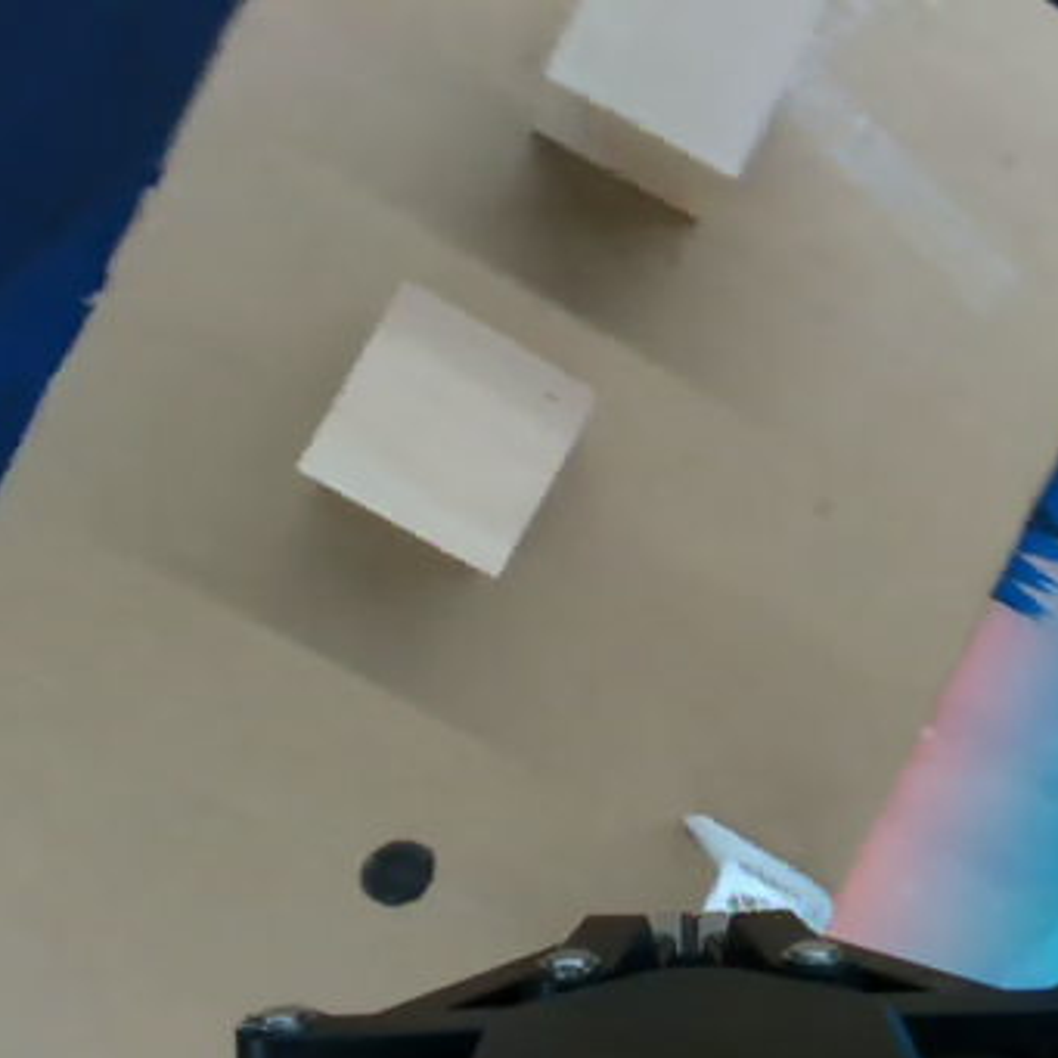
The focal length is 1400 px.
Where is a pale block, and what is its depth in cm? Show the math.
Position in the image: (457, 417)
Edges: (352, 375), (547, 484)
Span in the image = √((547 - 352)² + (484 - 375)²) = 223 px
Real span ≈ 5.9 cm
Depth = focal length · real span / span in the image = 1400 · 5.9 / 223 = 37.0 cm
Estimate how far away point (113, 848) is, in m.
0.428
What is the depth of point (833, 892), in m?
0.473
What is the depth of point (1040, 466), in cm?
47.7
